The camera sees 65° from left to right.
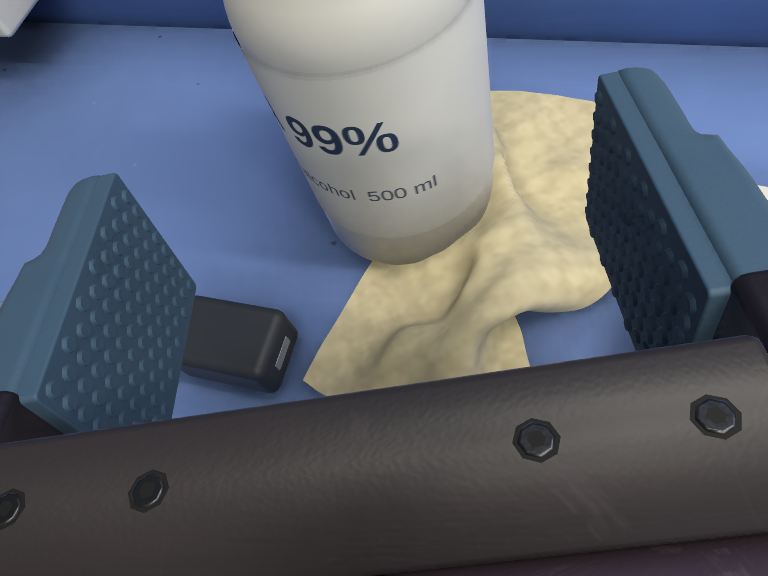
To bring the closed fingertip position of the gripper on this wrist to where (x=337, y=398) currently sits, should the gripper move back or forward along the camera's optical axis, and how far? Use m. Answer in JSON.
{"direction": "back", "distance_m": 0.060}

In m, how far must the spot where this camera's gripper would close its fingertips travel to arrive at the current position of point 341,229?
0.10

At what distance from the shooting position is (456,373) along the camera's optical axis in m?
0.20

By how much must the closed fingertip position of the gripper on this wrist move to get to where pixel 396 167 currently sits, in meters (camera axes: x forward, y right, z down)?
(0.055, 0.008, -0.017)

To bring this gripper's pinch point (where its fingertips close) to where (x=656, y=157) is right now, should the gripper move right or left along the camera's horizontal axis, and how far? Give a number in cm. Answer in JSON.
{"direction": "right", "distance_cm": 4.6}

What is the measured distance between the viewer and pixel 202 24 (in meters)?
0.34

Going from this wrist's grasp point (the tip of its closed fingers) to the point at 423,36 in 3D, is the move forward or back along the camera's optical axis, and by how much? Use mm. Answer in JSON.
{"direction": "forward", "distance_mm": 20}

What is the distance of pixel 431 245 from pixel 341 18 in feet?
0.33

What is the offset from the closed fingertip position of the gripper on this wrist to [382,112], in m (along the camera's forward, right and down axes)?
(0.034, 0.003, -0.028)

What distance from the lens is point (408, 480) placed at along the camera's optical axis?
0.06m

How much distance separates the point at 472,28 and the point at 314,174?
69 millimetres

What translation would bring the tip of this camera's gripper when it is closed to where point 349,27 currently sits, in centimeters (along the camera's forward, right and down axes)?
(1.3, -0.4, -4.2)

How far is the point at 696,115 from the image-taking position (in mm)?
251

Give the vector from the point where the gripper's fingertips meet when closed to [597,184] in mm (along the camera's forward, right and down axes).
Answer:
(-8, 47, -1)

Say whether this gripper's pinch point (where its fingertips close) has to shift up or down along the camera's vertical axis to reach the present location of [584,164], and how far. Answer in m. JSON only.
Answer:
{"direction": "up", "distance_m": 0.031}

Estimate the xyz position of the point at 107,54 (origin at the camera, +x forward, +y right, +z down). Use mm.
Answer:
(343, -159, -134)

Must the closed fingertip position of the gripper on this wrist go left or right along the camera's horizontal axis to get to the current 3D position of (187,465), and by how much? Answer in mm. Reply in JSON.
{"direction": "left", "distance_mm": 19}

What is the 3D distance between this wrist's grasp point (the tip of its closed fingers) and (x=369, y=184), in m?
0.06

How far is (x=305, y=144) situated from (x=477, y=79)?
2.19 inches

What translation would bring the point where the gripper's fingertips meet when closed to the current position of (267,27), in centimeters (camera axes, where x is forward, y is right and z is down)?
(1.9, -2.5, -4.5)
